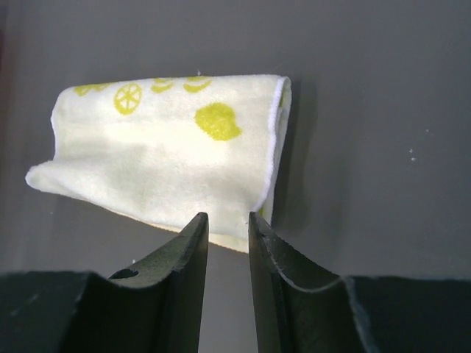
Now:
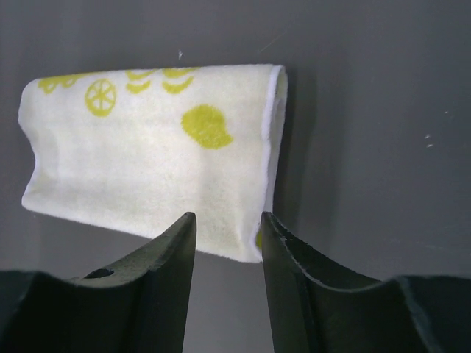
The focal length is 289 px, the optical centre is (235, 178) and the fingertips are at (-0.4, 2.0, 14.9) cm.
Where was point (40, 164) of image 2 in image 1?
[64, 156]
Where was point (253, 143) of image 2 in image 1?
[260, 134]
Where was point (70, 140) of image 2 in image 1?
[93, 135]
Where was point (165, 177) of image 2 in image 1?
[178, 165]
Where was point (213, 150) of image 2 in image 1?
[222, 141]
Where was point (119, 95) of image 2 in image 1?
[143, 95]
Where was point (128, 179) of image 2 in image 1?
[141, 165]
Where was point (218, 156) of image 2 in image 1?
[227, 146]
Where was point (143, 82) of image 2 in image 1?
[167, 84]
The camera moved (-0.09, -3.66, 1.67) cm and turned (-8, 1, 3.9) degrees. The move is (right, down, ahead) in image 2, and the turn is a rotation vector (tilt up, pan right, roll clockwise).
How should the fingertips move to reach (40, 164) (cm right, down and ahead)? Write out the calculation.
Same point in image 1: (64, 156)
Lens distortion: small
Without the rotation = (64, 156) rotated by (8, -1, -3.9) degrees = (51, 127)
Disparity in y = 127 - 164 = -37 px
Pixels from centre = 127 - 178 = -51 px
Depth = (focal length * move down - pixels from centre * move ahead) / disparity = (289 * (-3.66) - (-51) * 1.67) / (-37) = (-1057.74 - (-85.17)) / (-37) = -972.57 / (-37) = 26.3 cm
Right of the camera: about -17.9 cm
Down from the camera: about -1.4 cm
From the fingertips = (right, down, depth) - fingertips = (-17.9, -1.4, 26.3) - (-0.4, 2.0, 14.9) = (-17.5, -3.4, 11.4) cm
Between the fingers? no
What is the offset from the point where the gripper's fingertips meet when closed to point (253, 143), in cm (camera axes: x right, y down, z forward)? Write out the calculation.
Same point in image 1: (260, 134)
Lens distortion: small
Without the rotation = (260, 134) rotated by (8, -1, -3.9) degrees = (251, 90)
Disparity in y = 90 - 143 = -53 px
Pixels from centre = 90 - 178 = -88 px
Depth = (focal length * move down - pixels from centre * move ahead) / disparity = (289 * (-3.66) - (-88) * 1.67) / (-53) = (-1057.74 - (-146.96)) / (-53) = -910.78 / (-53) = 17.2 cm
Right of the camera = (x - centre x) * depth / focal length = (253 - 235) * 17.2 / 289 = 1.1 cm
Down from the camera = (y - centre y) * depth / focal length = (143 - 178) * 17.2 / 289 = -2.1 cm
From the fingertips = (right, down, depth) - fingertips = (1.1, -2.1, 17.2) - (-0.4, 2.0, 14.9) = (1.5, -4.1, 2.3) cm
Between the fingers? no
